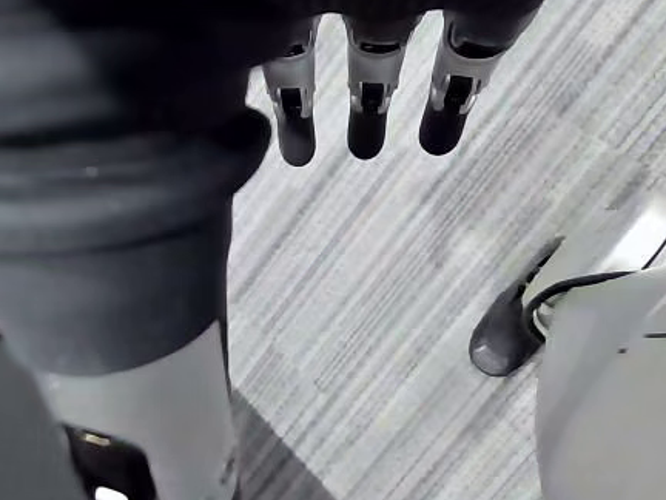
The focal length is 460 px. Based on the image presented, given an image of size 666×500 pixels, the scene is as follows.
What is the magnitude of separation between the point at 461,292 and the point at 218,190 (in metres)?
0.550

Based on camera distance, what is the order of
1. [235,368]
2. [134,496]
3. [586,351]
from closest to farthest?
[134,496] < [586,351] < [235,368]

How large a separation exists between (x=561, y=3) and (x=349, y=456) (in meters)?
0.623

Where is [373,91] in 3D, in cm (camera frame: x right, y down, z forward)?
(1.4, -5.6, 16.3)

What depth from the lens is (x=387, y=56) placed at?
14.2 cm

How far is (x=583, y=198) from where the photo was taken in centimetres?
53.4

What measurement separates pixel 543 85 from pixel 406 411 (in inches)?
17.09

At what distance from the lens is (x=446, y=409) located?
58.0 centimetres

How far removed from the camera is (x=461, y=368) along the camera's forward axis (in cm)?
57.6

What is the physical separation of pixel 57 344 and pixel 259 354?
628 mm

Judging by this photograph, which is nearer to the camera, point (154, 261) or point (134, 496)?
point (154, 261)

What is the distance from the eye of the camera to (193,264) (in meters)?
0.068

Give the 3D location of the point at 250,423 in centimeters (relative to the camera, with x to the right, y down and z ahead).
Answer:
(-11.8, 24.6, 67.6)

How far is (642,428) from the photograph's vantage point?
0.144 metres

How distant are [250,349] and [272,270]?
0.118 m

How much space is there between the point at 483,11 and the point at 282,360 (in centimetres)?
62.1

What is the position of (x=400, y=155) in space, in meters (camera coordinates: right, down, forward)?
(0.089, -0.128, 0.620)

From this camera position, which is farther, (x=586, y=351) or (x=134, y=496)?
(x=586, y=351)

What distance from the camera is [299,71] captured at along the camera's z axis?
5.65 inches

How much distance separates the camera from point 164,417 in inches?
3.18

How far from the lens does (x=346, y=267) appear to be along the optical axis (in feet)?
2.089

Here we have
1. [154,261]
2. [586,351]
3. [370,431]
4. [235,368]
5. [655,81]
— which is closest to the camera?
[154,261]
